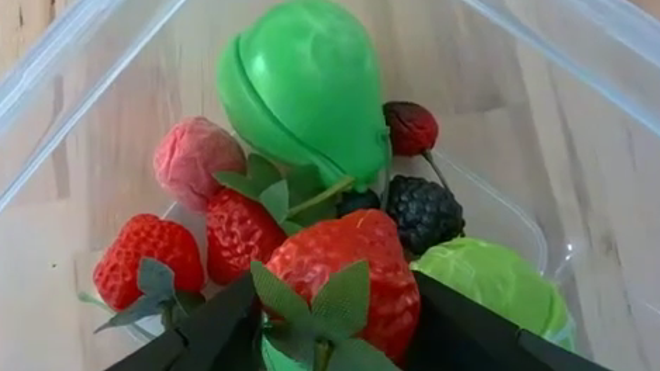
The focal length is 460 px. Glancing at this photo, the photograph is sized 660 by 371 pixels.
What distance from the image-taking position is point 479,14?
0.605 ft

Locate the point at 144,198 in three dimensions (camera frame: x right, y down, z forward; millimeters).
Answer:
(-68, 5, 161)

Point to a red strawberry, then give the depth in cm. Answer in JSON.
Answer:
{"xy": [341, 284], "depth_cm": 8.0}

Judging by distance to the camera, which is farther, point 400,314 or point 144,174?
point 144,174

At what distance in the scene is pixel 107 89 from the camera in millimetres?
169

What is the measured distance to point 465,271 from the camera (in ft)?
0.410

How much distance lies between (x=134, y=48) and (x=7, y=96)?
0.051m

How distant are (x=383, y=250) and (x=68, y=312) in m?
0.126

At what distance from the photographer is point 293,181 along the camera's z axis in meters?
0.133

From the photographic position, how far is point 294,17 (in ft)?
0.415

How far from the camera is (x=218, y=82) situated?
0.131m

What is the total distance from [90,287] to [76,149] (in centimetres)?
5.1

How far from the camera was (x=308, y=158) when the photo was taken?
0.427 ft

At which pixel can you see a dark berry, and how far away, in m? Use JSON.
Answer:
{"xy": [422, 214], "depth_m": 0.138}

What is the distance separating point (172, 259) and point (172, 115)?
0.064 metres

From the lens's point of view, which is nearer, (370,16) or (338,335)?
(338,335)

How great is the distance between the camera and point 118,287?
124mm

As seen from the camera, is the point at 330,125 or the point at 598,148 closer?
the point at 330,125

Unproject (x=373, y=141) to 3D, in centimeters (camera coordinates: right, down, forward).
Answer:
(1.3, -1.3, 13.6)
